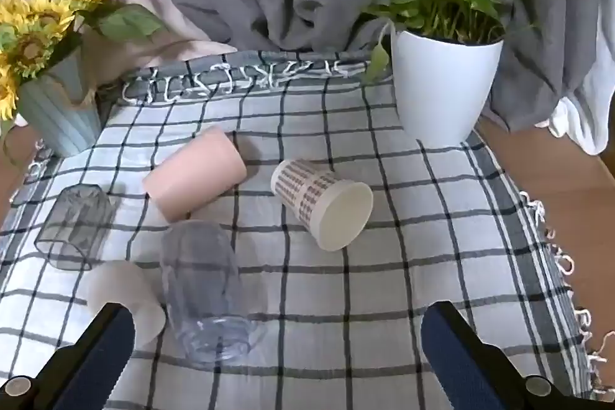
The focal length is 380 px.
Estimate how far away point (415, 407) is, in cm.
26.7
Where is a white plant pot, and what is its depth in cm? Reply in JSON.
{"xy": [442, 79], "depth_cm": 39.0}
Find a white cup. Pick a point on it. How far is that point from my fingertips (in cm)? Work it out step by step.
Where the fingertips would meet: pixel (280, 304), depth ≈ 12.9 cm
White cup: pixel (332, 205), depth ≈ 34.5 cm
Ahead = object depth - fingertip depth = 34.5 - 12.9 = 21.6 cm
Right of the fingertips ≈ 4.9 cm
Down from the fingertips ≈ -3.1 cm
Distance = √(ahead² + right² + down²) = √(21.6² + 4.9² + (-3.1)²) = 22.4 cm
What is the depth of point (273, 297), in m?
0.36
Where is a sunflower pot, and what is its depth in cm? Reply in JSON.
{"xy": [55, 102], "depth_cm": 47.6}
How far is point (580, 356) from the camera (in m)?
0.25
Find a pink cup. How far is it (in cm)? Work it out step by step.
Location: (207, 166)
Opposite edges: (155, 205), (235, 148)
Size in the image = √((235 - 155)² + (205 - 148)²) = 98 px
Real size ≈ 10.7 cm
Depth = focal length · real size / size in the image = 380 · 10.7 / 98 = 41.5 cm
